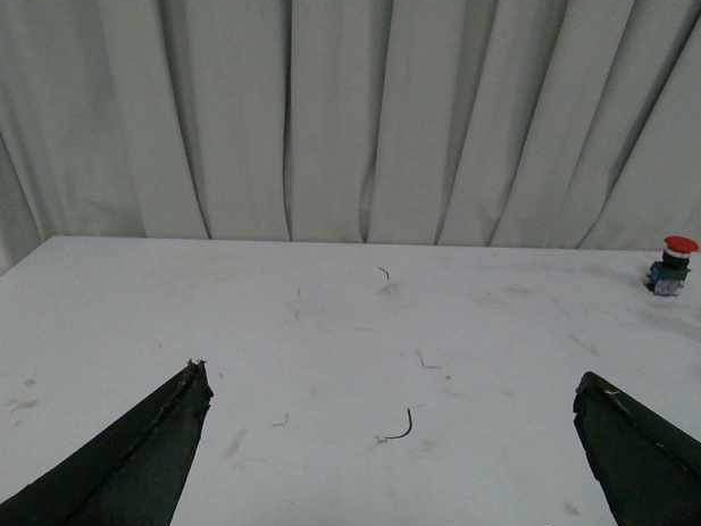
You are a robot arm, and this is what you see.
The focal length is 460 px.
what's the real distance the spot at pixel x=639, y=270 to the spot at pixel x=395, y=295
Answer in mm. Just the number.
Answer:
380
Which is closer: the spot at pixel x=231, y=80, the spot at pixel x=42, y=355?
Answer:
spot at pixel x=42, y=355
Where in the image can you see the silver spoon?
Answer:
Silver spoon not visible.
Is there a red-capped switch in view? (yes/no)
Answer:
Yes.
